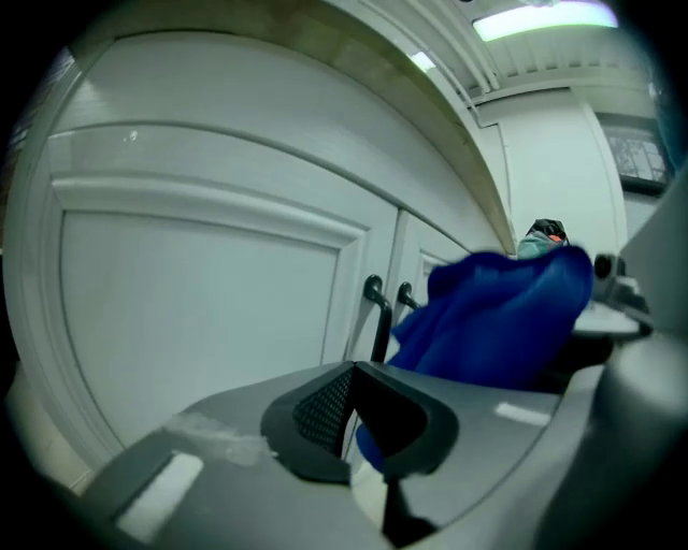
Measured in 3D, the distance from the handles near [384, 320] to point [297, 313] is 60 millimeters.
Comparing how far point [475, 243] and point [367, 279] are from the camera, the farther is point [475, 243].
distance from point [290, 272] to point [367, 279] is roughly 56 millimeters
